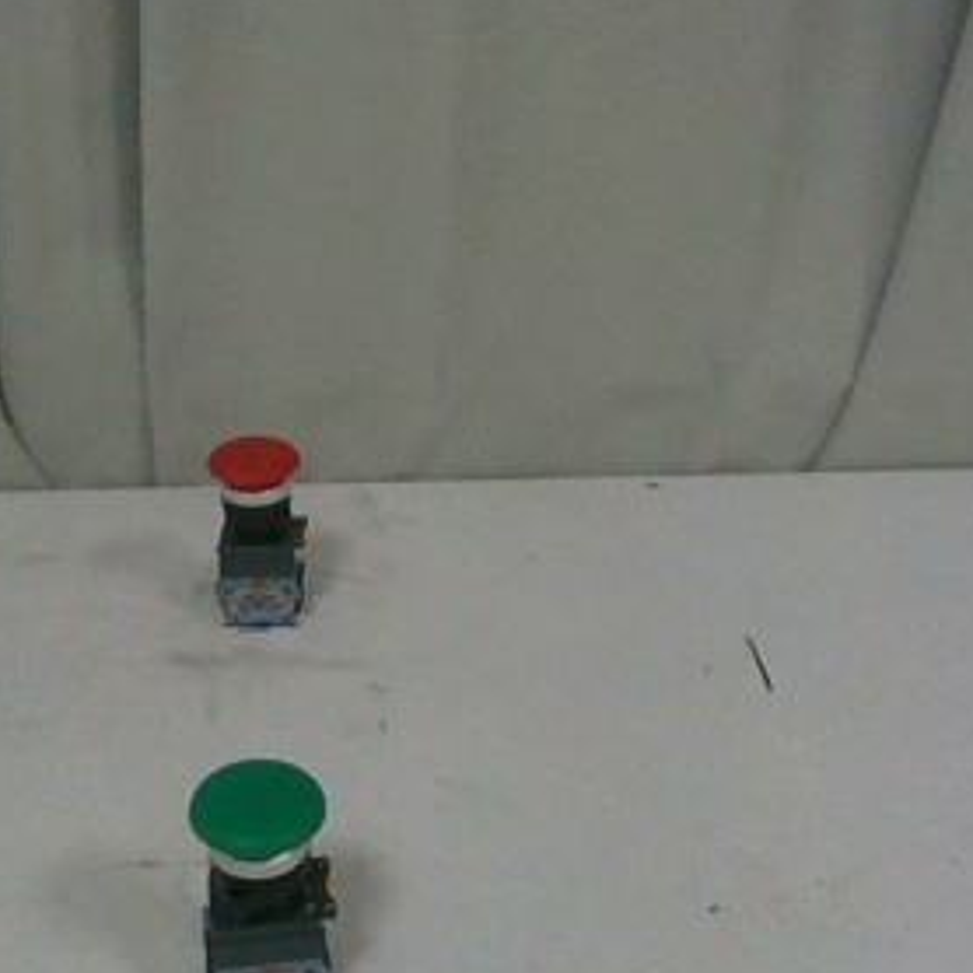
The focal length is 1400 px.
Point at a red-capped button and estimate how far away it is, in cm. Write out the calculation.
Location: (257, 460)
Opposite edges: (208, 463), (299, 463)
Size in pixels = 299 - 208 = 91 px
Actual size ≈ 3.7 cm
Distance from the camera = focal length × actual size / size in pixels = 1400 × 3.7 / 91 = 56.9 cm
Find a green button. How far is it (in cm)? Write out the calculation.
Location: (257, 810)
Opposite edges: (190, 810), (323, 810)
Size in pixels = 323 - 190 = 133 px
Actual size ≈ 3.7 cm
Distance from the camera = focal length × actual size / size in pixels = 1400 × 3.7 / 133 = 38.9 cm
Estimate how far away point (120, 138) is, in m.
0.589
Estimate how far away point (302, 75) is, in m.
0.572
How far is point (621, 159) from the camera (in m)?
0.597
